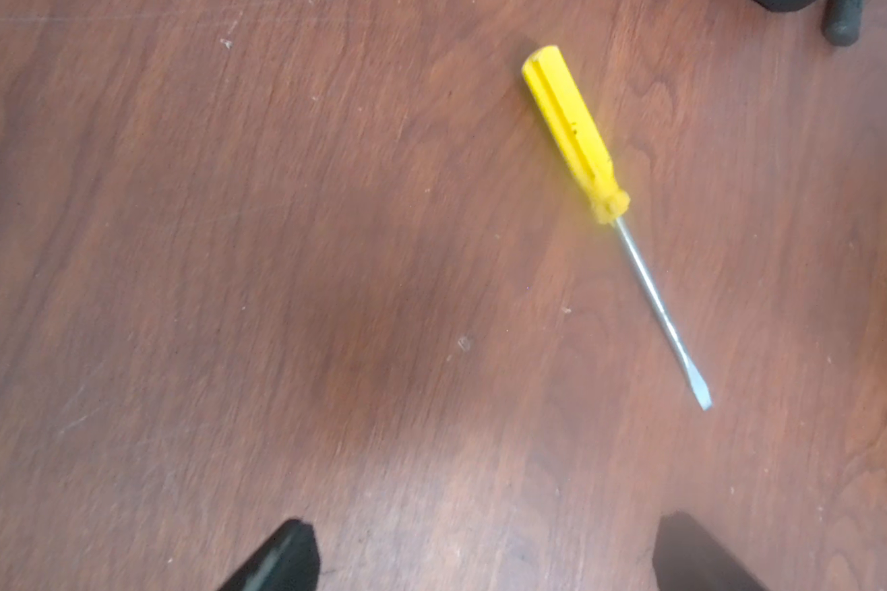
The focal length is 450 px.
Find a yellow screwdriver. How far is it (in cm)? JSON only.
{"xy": [548, 77], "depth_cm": 17.8}
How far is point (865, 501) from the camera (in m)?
0.234
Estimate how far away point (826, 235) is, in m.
0.239
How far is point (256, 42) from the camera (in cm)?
16.1
